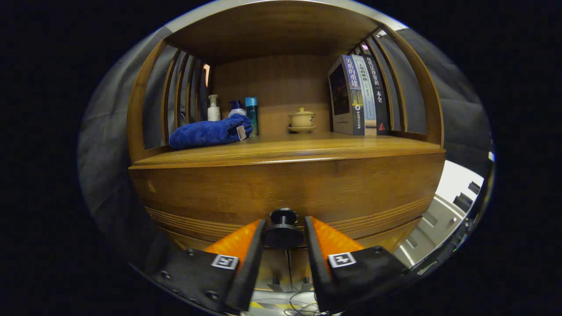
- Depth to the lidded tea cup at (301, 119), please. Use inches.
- The lidded tea cup at (301, 119) sits about 16.7 inches away.
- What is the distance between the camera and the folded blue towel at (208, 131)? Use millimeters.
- Roughly 270 millimeters.
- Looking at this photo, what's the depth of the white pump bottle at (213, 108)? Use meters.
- Maybe 0.460 meters.
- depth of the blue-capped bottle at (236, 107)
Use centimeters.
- It's 45.9 centimeters away.
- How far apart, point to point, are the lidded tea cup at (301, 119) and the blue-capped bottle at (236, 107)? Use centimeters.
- Close to 23.9 centimeters.
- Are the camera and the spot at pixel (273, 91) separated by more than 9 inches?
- yep
